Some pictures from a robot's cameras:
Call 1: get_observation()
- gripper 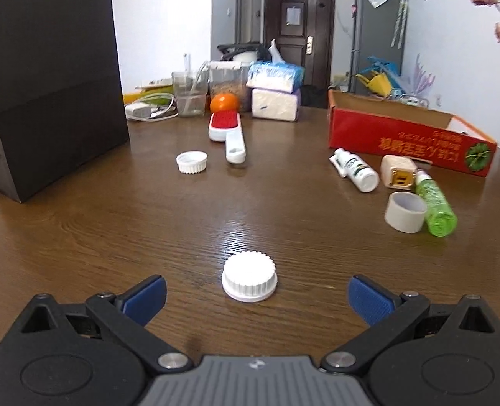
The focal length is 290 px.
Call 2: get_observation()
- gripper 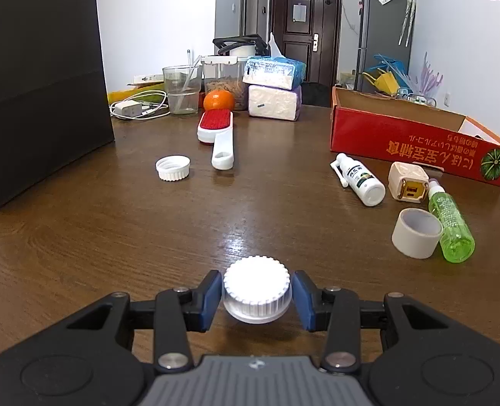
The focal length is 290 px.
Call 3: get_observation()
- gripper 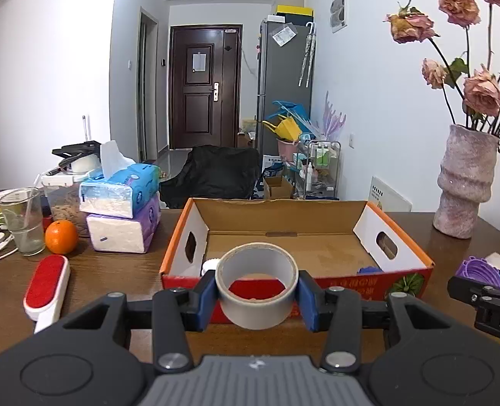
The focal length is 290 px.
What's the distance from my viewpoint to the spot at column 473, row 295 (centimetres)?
In this image, the depth of the spot at column 473, row 295 is roughly 15.3 cm.
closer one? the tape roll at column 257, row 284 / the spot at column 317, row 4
Between the tape roll at column 257, row 284 and the spot at column 317, row 4, the lens is nearest to the tape roll at column 257, row 284.
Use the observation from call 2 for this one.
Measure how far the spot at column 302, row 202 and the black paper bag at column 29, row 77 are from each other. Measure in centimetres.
Going straight from the spot at column 302, row 202 to the black paper bag at column 29, row 77 covers 39.6 cm.
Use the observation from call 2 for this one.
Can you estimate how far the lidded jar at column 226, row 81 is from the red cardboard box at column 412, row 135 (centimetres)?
Straight-line distance, the red cardboard box at column 412, row 135 to the lidded jar at column 226, row 81: 41.1 cm.
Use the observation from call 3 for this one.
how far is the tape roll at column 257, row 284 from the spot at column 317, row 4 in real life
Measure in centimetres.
As the crow flies, the spot at column 317, row 4 to the tape roll at column 257, row 284 is 317.2 cm.
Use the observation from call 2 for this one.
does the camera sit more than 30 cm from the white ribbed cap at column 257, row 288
no
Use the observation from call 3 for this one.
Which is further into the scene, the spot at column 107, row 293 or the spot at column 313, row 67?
Between the spot at column 107, row 293 and the spot at column 313, row 67, the object deeper in the scene is the spot at column 313, row 67.
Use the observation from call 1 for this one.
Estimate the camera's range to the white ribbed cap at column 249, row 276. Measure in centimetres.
Measured from the camera, the white ribbed cap at column 249, row 276 is 19.9 cm away.
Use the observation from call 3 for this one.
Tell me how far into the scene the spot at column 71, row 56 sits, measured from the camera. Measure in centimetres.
The spot at column 71, row 56 is at a depth of 212.4 cm.
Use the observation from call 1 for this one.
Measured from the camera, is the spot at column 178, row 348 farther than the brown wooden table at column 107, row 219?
no
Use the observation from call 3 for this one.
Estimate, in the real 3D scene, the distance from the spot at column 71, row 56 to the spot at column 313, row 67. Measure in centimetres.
distance from the spot at column 71, row 56 to the spot at column 313, row 67 is roughly 249.6 cm
